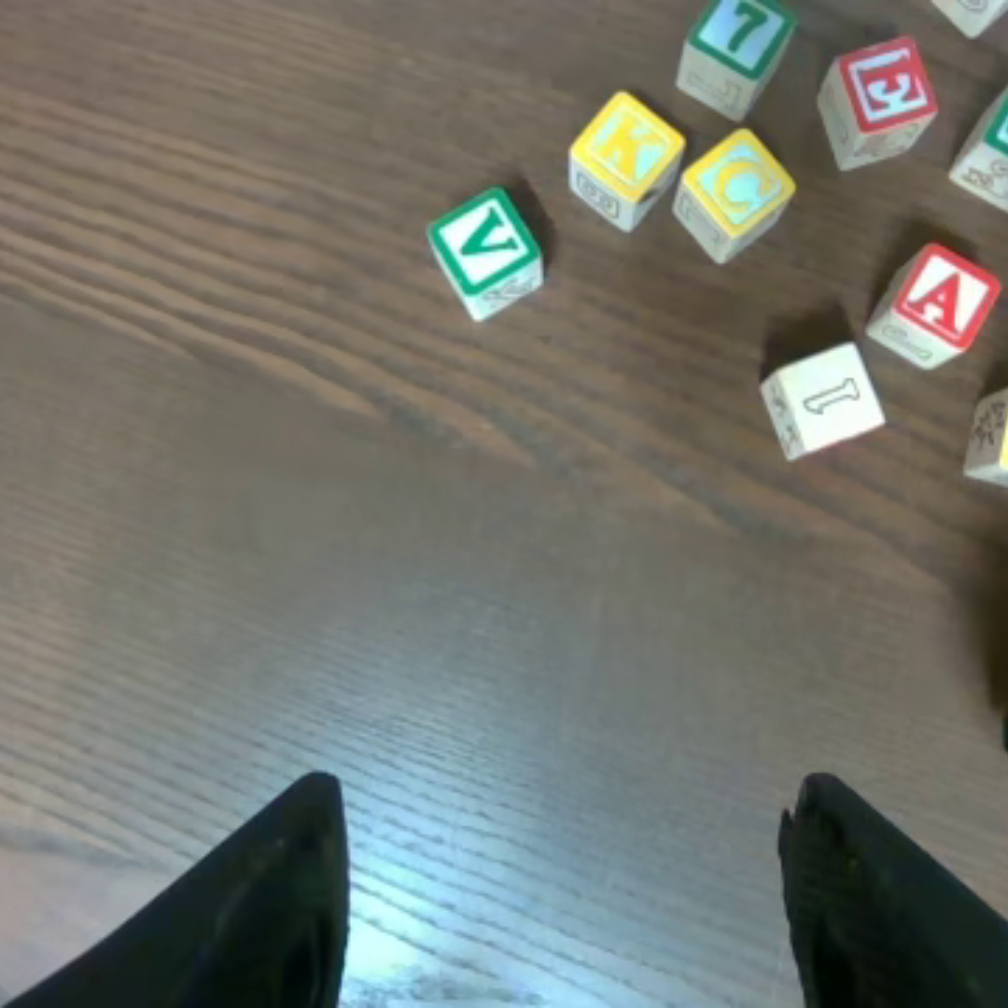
What's the block's width?
A. 145 mm
B. 17 mm
C. 71 mm
D. 35 mm
D. 35 mm
